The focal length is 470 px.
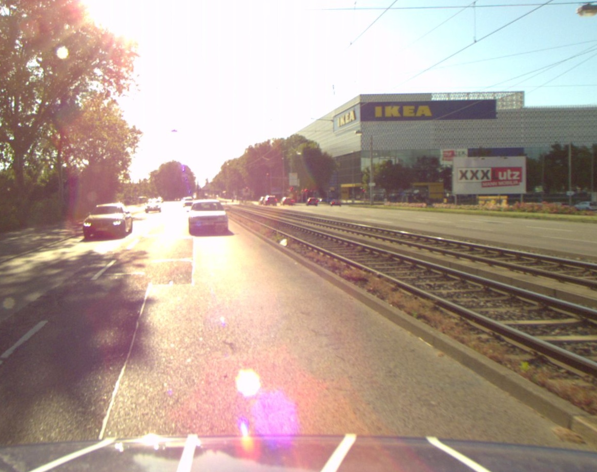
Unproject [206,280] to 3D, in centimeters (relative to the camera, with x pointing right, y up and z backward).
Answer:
(-189, -88, -909)

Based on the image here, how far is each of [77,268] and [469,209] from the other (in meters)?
40.4

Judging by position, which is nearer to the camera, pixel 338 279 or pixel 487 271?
pixel 338 279

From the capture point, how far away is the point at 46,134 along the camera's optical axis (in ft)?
104

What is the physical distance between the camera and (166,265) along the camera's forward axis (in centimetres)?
1093

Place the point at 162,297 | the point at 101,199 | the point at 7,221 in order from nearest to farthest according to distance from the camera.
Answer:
the point at 162,297 → the point at 7,221 → the point at 101,199

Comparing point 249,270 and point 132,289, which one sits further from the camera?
point 249,270

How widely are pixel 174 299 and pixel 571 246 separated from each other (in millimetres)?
14121

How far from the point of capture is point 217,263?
37.0 feet

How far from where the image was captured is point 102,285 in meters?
8.51

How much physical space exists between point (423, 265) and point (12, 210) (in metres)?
21.3

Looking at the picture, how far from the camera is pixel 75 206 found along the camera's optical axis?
35.9m

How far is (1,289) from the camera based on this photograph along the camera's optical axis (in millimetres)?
8231

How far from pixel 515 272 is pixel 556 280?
1211 mm

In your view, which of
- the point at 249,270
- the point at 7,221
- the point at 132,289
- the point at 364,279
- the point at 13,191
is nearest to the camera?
the point at 132,289

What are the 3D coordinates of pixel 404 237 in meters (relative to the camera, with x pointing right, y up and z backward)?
(3.76, 0.02, -19.58)

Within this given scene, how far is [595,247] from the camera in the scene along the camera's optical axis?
55.2ft

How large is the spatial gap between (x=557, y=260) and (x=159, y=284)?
32.6ft

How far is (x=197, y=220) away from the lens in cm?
2066

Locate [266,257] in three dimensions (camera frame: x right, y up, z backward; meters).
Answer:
(-0.97, -0.54, -12.33)

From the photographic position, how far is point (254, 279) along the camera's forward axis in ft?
30.1

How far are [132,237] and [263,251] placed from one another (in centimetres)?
839

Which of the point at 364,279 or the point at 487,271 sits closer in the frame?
the point at 364,279
